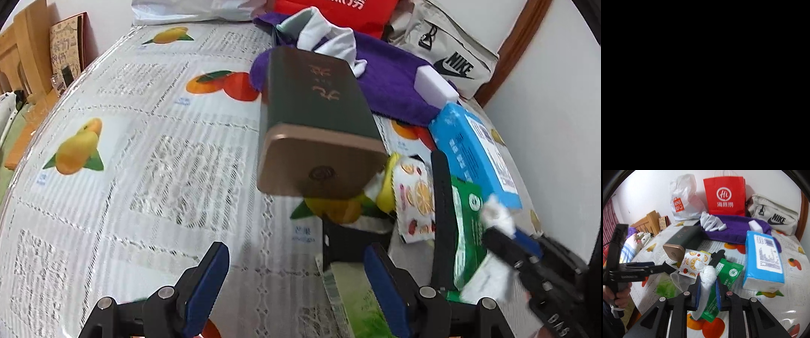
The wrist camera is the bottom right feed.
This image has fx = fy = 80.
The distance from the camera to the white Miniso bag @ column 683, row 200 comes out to thirty-six centimetres.
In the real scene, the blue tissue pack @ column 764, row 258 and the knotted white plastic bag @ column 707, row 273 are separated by twelve centimetres, point to point.
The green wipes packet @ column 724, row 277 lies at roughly fourteen centimetres from the camera.
